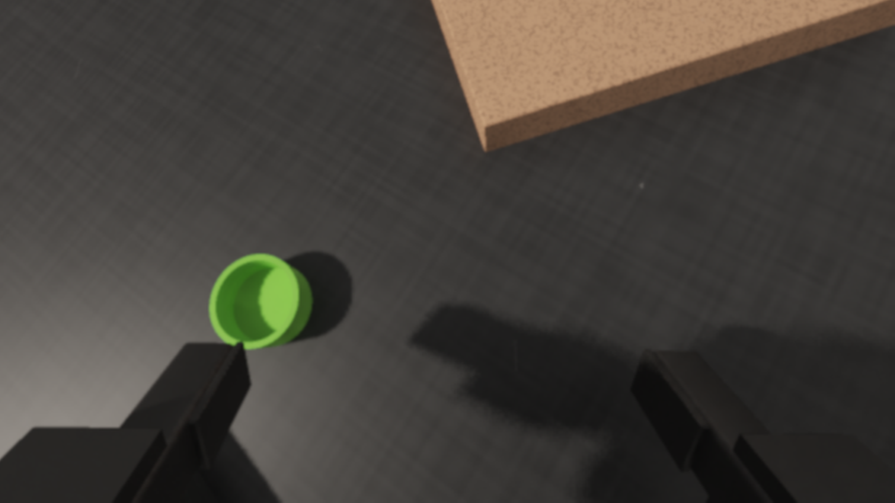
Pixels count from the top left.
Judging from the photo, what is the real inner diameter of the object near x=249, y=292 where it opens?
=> 30 millimetres
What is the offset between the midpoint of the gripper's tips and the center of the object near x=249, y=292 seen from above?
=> 76 millimetres
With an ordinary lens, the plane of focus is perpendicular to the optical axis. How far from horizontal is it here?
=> 15 deg
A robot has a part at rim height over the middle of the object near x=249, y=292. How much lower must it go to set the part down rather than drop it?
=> 10 millimetres
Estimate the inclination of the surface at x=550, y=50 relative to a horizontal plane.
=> 0 deg
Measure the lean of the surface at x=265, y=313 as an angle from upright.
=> 90 deg
